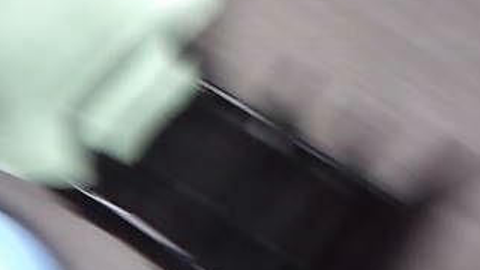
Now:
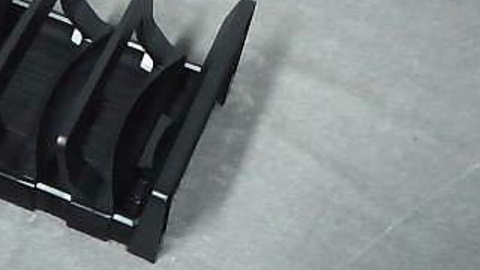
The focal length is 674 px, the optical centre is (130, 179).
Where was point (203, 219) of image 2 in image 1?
out of view
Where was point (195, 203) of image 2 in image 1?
out of view
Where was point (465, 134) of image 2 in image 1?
out of view
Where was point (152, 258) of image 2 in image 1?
out of view
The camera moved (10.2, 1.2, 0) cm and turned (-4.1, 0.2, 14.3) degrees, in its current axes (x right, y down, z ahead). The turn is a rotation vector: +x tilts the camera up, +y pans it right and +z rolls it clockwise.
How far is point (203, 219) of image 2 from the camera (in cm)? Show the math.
In image 1: out of view, so can't triangulate
Estimated depth ≈ 36.2 cm
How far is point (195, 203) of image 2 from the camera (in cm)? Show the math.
In image 1: out of view, so can't triangulate
Estimated depth ≈ 36.6 cm
